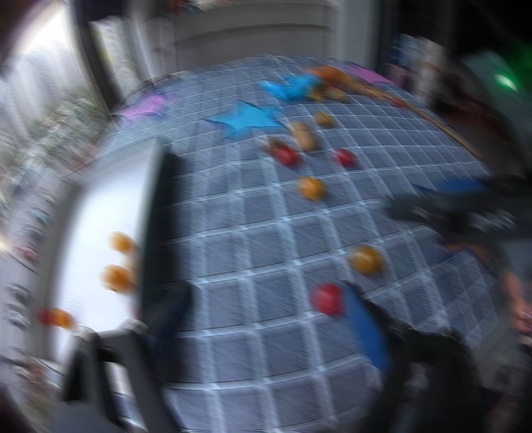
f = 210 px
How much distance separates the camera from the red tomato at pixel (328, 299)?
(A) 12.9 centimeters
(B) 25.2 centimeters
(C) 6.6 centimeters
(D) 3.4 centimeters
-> A
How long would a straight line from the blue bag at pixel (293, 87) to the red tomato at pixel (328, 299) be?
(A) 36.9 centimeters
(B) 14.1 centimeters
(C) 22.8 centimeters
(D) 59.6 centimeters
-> A
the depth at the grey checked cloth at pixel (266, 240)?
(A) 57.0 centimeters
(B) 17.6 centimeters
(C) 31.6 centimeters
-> B
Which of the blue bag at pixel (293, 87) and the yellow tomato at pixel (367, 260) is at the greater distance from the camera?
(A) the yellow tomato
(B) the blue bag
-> B
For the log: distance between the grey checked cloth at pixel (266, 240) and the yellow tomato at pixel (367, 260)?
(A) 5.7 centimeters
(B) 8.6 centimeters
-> B
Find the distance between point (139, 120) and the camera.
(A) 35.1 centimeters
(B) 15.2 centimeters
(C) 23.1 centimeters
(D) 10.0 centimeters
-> A
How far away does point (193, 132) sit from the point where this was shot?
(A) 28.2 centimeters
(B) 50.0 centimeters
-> A
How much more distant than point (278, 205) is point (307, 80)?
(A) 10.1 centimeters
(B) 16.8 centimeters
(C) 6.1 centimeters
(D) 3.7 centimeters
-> A
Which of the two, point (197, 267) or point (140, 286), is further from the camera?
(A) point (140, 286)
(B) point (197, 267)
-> B
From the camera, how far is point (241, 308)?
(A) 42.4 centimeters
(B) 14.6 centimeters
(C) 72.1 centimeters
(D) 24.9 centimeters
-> B
